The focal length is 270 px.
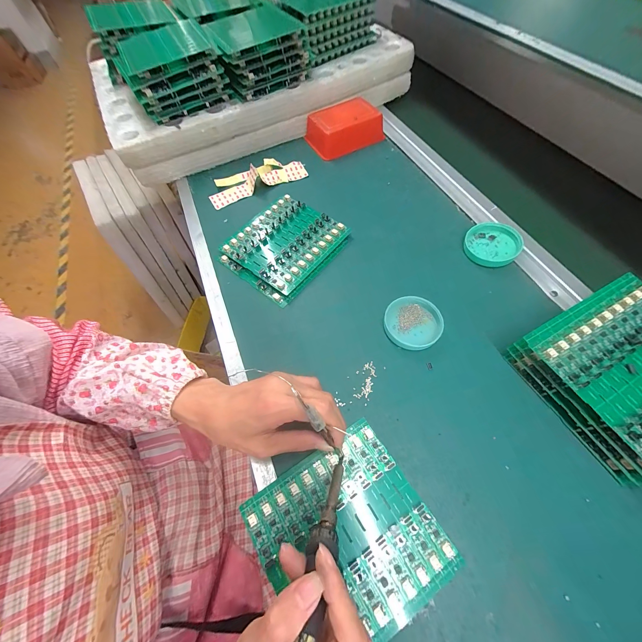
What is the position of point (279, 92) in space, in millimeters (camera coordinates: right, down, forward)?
(-72, -393, 471)

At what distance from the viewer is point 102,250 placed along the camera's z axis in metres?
1.639

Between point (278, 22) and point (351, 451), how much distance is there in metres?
0.717

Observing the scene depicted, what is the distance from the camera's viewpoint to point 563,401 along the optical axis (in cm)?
25.5

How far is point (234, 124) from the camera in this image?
1.515 feet

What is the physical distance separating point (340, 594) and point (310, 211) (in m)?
0.411

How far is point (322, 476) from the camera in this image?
0.254m

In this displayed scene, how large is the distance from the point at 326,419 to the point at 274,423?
4.2 cm

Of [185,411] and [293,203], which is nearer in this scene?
[185,411]

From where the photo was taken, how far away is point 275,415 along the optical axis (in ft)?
0.714

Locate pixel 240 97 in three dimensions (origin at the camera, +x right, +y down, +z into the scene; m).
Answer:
(-0.135, -0.375, 0.458)

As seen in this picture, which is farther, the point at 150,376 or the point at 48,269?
the point at 48,269

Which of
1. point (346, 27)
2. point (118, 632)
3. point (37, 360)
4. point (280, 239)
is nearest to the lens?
point (118, 632)

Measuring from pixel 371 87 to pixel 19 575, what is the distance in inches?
29.40

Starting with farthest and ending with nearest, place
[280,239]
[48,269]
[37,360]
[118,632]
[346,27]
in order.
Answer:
[48,269] > [346,27] > [280,239] > [37,360] > [118,632]

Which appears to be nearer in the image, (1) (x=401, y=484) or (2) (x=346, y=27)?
(1) (x=401, y=484)

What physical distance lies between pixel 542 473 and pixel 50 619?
1.228 ft

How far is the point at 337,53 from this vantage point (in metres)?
0.517

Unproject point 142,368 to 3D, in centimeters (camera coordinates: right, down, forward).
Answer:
(-17.3, 4.6, 26.5)

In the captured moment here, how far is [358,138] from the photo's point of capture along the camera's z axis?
1.597 feet

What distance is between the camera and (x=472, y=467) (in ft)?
0.829

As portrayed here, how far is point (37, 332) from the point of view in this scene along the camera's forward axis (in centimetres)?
25.3

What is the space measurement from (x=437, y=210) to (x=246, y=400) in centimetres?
37.4
